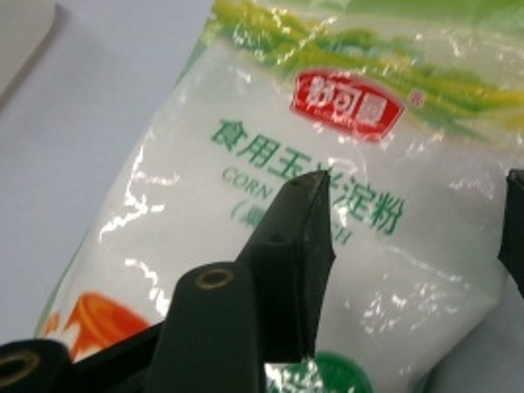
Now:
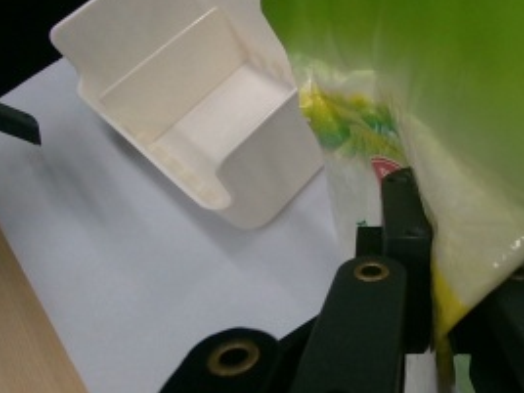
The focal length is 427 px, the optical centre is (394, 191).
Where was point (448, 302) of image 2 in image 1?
moved
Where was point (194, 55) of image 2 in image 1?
out of view
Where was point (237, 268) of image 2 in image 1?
out of view
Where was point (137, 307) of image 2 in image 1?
out of view
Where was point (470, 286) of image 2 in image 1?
moved
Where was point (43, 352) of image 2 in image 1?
out of view
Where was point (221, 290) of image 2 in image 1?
out of view
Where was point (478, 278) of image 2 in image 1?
moved
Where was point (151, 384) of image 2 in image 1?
out of view
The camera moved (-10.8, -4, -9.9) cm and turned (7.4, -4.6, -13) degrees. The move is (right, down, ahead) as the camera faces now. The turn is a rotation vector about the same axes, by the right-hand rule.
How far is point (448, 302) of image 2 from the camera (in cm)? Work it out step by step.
Same point in image 1: it moved, so can't triangulate
Estimated depth ≈ 7.7 cm
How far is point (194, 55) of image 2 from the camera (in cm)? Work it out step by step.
Same point in image 1: out of view, so can't triangulate
Estimated depth ≈ 37.0 cm
